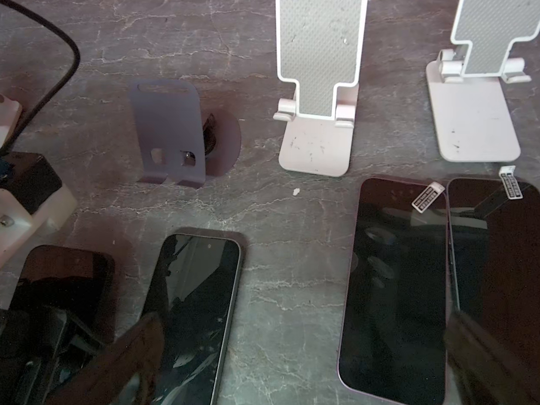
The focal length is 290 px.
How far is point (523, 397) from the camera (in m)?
0.06
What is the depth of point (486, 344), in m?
0.08
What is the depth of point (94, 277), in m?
0.24
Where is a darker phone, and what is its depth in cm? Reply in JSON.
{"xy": [391, 352], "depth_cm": 19.9}
